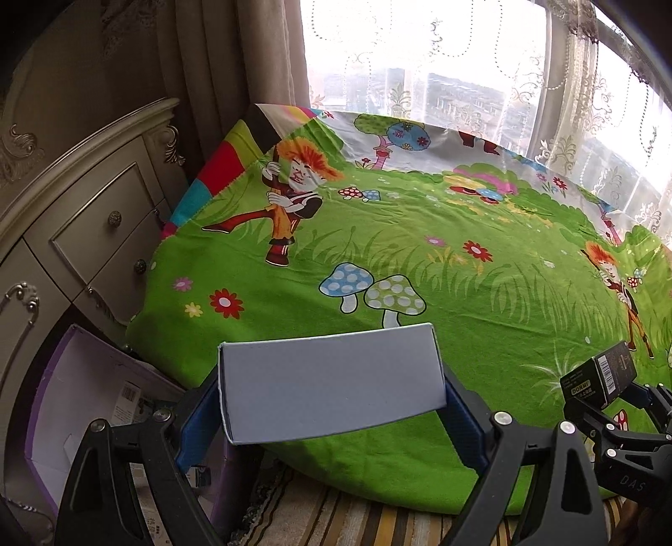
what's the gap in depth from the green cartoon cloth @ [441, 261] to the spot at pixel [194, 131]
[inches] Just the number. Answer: 4.5
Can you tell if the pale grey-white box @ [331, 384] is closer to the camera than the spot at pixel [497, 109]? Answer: Yes
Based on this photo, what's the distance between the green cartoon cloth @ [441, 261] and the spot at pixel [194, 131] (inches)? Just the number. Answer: 19.5
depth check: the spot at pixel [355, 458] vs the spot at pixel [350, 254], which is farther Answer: spot at pixel [350, 254]
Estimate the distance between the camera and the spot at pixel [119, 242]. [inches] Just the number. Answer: 13.0
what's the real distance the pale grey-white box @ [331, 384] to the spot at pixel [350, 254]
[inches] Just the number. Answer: 8.3
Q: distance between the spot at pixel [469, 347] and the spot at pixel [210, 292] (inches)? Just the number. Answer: 9.5
